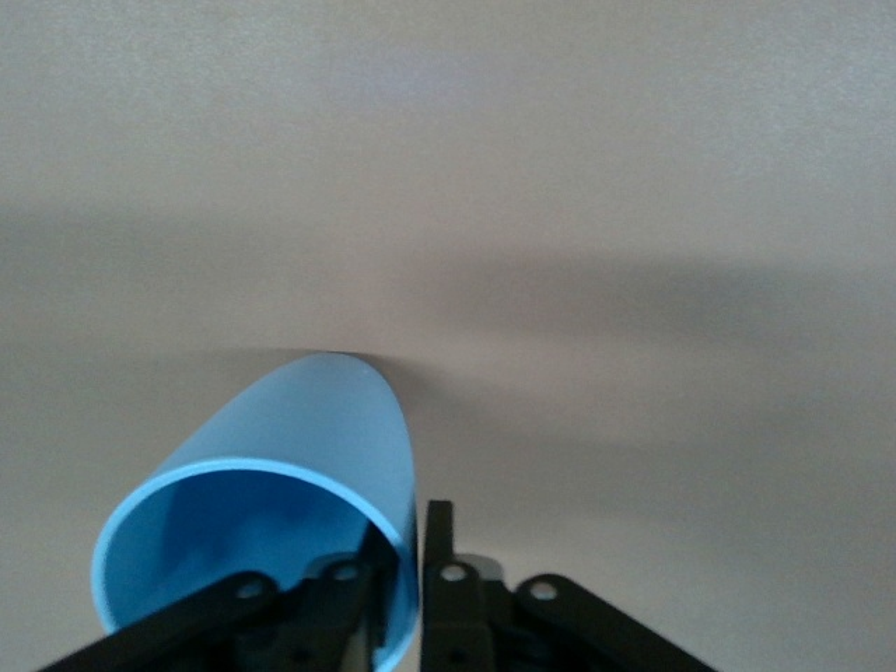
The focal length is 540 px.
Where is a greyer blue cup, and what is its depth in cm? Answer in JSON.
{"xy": [277, 486], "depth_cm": 20.2}
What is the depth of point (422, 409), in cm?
22.9
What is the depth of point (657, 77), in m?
0.19
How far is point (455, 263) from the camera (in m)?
0.21
